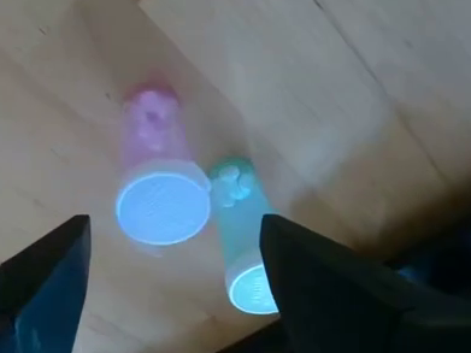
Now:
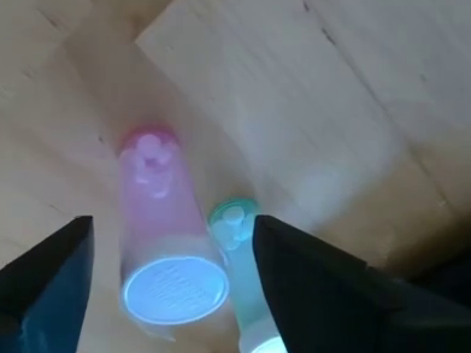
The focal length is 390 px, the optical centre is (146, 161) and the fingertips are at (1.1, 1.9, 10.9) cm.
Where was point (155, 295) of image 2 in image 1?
[145, 213]
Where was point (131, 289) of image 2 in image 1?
[123, 206]
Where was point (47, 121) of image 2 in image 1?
[59, 75]
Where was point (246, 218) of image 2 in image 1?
[241, 177]
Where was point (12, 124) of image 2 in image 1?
[28, 78]
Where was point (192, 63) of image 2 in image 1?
[190, 25]
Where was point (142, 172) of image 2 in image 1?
[144, 127]
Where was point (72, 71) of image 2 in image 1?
[82, 30]
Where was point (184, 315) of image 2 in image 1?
[172, 235]
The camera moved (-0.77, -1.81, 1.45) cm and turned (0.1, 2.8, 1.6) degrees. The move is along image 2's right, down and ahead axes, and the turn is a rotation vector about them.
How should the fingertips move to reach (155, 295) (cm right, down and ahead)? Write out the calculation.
In image 1: (145, 213)
Lens distortion: small
Without the rotation = (145, 213) rotated by (-0.1, -2.8, -1.6) degrees = (127, 214)
Parallax in y = 214 - 295 = -81 px
Pixels from centre = 214 - 161 = 53 px
Depth = (focal length · move down - pixels from centre · move ahead) / parallax = (390 · (-1.81) - 53 · 1.45) / (-81) = (-705.9 - 76.85) / (-81) = -782.75 / (-81) = 9.7 cm
Right of the camera = (x - centre x) · depth / focal length = (155 - 146) · 9.7 / 390 = 0.2 cm
Down from the camera = (y - centre y) · depth / focal length = (295 - 161) · 9.7 / 390 = 3.3 cm
From the fingertips = (right, down, depth) - fingertips = (0.2, 3.3, 9.7) - (1.1, 1.9, 10.9) = (-0.9, 1.4, -1.2) cm
Between the fingers? yes
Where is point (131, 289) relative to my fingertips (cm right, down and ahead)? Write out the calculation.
In image 1: (123, 206)
Lens distortion: small
Without the rotation = (123, 206) rotated by (-0.1, -2.8, -1.6) degrees = (105, 208)
Parallax in y = 208 - 289 = -81 px
Pixels from centre = 208 - 161 = 47 px
Depth = (focal length · move down - pixels from centre · move ahead) / parallax = (390 · (-1.81) - 47 · 1.45) / (-81) = (-705.9 - 68.15) / (-81) = -774.05 / (-81) = 9.6 cm
Right of the camera = (x - centre x) · depth / focal length = (131 - 146) · 9.6 / 390 = -0.4 cm
Down from the camera = (y - centre y) · depth / focal length = (289 - 161) · 9.6 / 390 = 3.2 cm
From the fingertips = (right, down, depth) - fingertips = (-0.4, 3.2, 9.6) - (1.1, 1.9, 10.9) = (-1.5, 1.3, -1.3) cm
Between the fingers? yes
